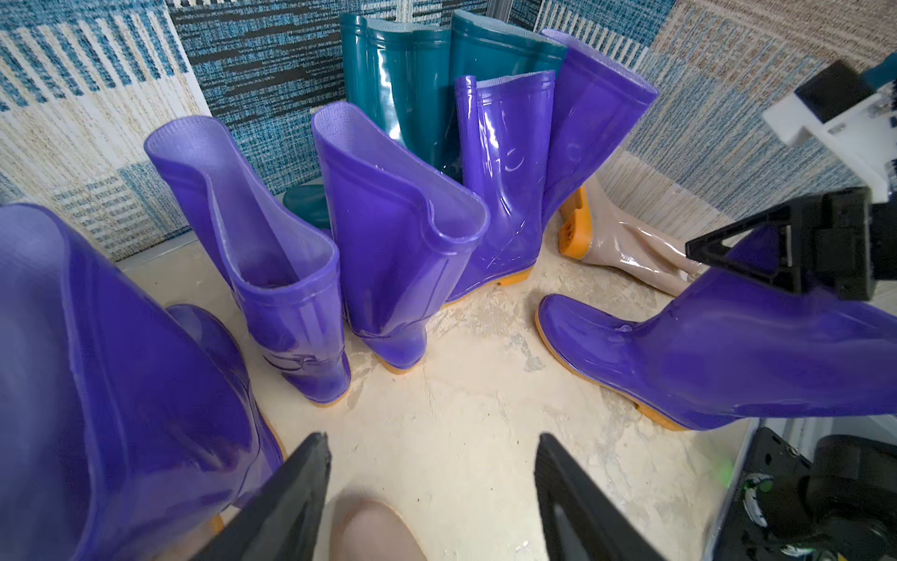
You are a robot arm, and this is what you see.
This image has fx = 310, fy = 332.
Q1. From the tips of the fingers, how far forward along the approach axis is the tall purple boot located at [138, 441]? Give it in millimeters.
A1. The tall purple boot located at [138, 441]: 24 mm.

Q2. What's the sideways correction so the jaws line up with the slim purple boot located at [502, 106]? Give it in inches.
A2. Maybe 3.4 in right.

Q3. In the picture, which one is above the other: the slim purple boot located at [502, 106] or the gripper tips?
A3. The slim purple boot located at [502, 106] appears above the gripper tips in the picture.

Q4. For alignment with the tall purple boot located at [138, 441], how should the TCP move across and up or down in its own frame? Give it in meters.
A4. You'd move 0.122 m left and 0.029 m down.

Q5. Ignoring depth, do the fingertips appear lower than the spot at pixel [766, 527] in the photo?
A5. No.

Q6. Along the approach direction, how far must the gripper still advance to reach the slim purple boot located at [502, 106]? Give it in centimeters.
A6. 36.8 cm in the pointing direction.

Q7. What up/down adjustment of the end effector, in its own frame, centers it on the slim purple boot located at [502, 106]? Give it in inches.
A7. Shift 3.3 in up.

